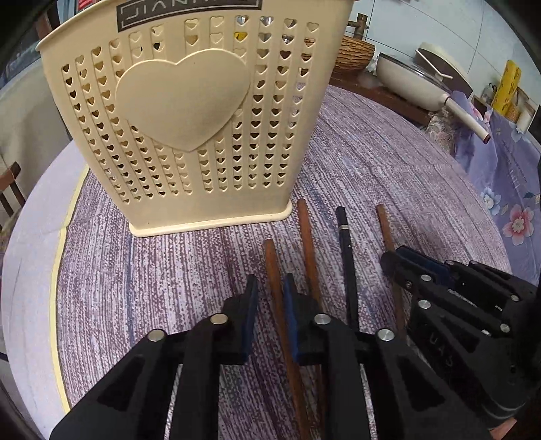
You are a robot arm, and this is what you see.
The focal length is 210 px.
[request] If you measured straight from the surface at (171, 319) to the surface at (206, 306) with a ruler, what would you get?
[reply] 0.025 meters
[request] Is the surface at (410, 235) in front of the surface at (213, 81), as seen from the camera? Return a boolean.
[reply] false
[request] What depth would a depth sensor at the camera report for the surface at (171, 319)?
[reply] 0.108 meters
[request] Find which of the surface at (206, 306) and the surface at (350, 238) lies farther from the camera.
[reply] the surface at (350, 238)
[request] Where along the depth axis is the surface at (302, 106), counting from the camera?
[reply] 0.082 meters
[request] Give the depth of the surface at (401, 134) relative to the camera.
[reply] 0.291 meters
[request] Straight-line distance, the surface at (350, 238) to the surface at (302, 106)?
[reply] 0.104 meters
